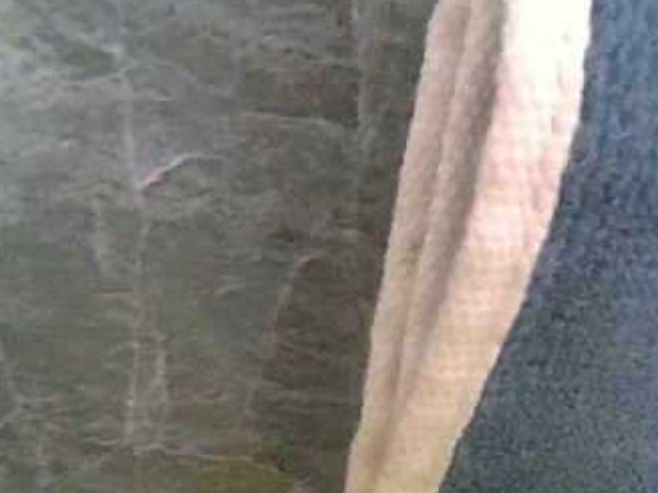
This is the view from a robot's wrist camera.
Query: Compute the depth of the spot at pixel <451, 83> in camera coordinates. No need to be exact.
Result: About 7 cm
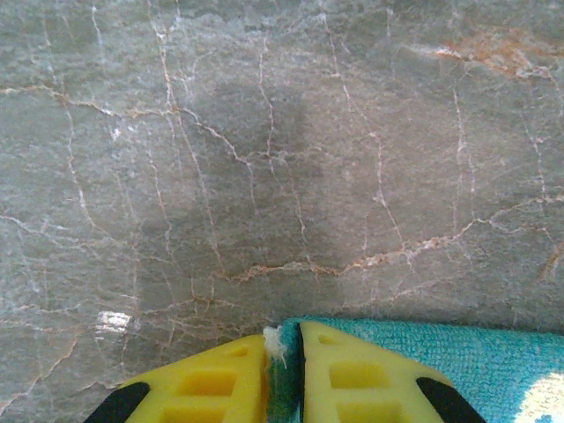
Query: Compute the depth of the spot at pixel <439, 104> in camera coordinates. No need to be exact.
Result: About 9 cm
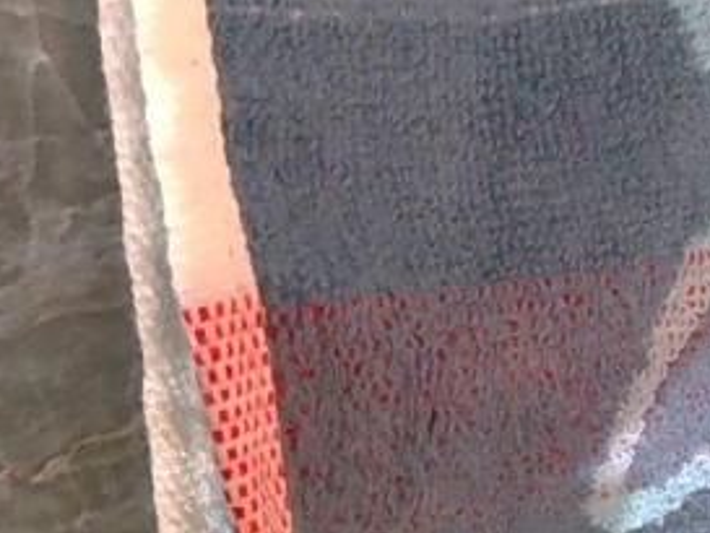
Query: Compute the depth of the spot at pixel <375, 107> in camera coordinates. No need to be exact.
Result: About 11 cm
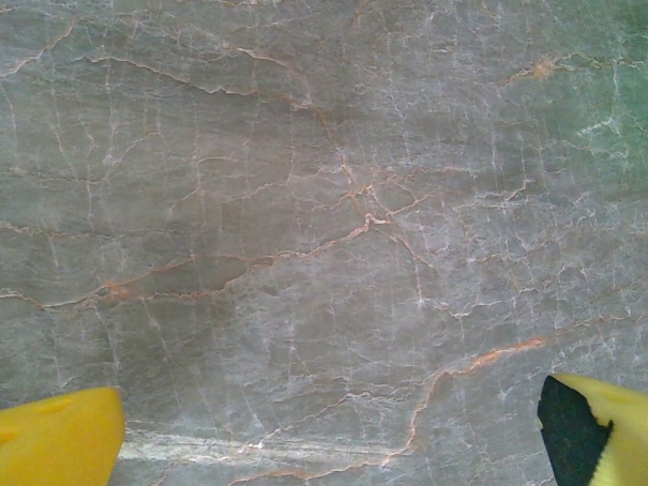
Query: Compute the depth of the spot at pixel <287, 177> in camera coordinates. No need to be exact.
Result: About 21 cm
